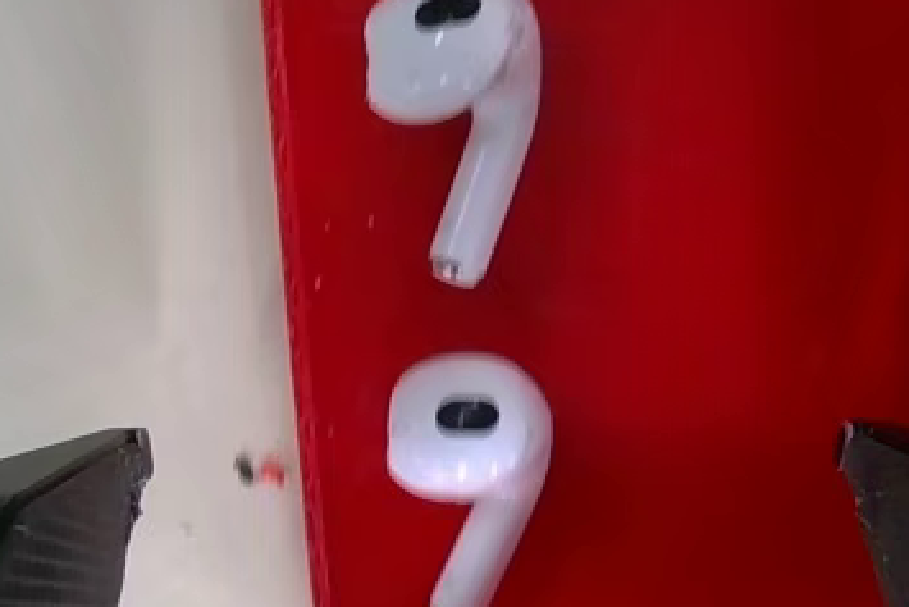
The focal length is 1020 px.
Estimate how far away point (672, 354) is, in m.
0.12
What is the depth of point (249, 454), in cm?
12.9
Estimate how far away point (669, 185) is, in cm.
12.4
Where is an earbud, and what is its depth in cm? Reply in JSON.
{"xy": [472, 426], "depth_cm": 11.7}
